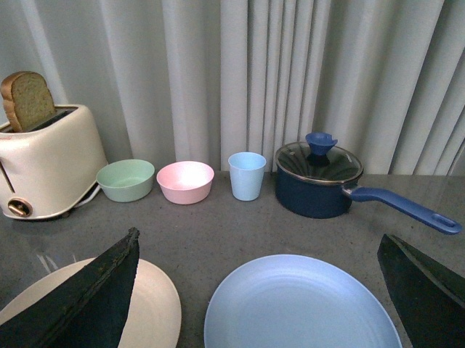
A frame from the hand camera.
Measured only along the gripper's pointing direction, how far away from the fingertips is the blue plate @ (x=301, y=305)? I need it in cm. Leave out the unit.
17.3
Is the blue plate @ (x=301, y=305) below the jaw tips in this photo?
yes
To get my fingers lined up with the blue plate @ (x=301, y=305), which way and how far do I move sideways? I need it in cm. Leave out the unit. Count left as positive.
-8.4
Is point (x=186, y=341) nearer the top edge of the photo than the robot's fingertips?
no
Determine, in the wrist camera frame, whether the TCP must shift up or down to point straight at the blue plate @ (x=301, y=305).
down
